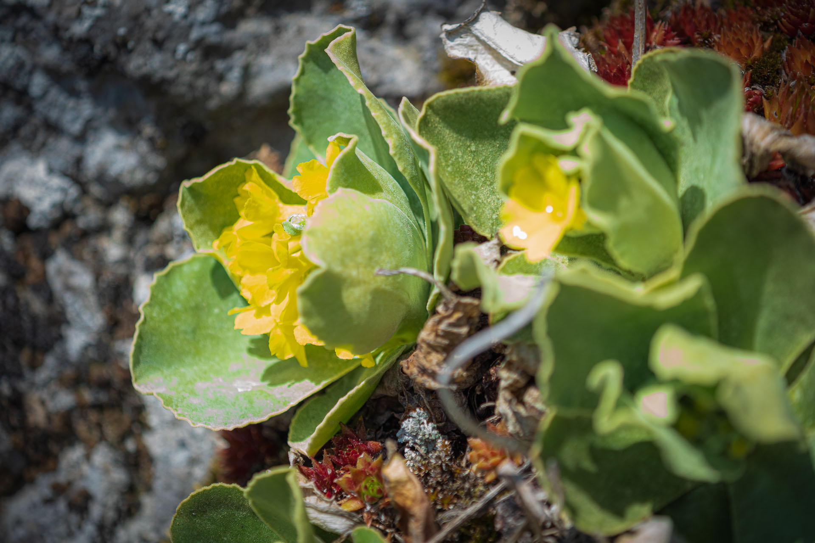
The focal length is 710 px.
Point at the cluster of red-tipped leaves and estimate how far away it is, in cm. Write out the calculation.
Position in the image: (349, 470)
Opposite edges: (340, 425), (362, 507)
Apparent span = sqrt((362 - 340)^2 + (507 - 425)^2) = 85 px
True span: about 1.7 cm
Distance = focal length * true span / apparent span = 710 * 1.7 / 85 = 14.2 cm
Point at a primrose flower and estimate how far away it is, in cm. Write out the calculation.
Position in the image: (276, 259)
Opposite edges: (278, 356), (297, 166)
Apparent span = sqrt((297 - 278)^2 + (356 - 166)^2) = 191 px
True span: about 3.8 cm
Distance = focal length * true span / apparent span = 710 * 3.8 / 191 = 14.1 cm
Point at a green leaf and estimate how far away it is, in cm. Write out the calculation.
Position in the image: (215, 352)
Opposite edges: (142, 309), (298, 401)
Apparent span = sqrt((298 - 142)^2 + (401 - 309)^2) = 181 px
True span: about 3.9 cm
Distance = focal length * true span / apparent span = 710 * 3.9 / 181 = 15.3 cm
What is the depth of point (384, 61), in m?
0.20
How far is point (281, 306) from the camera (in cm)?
13.5
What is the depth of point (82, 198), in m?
0.22
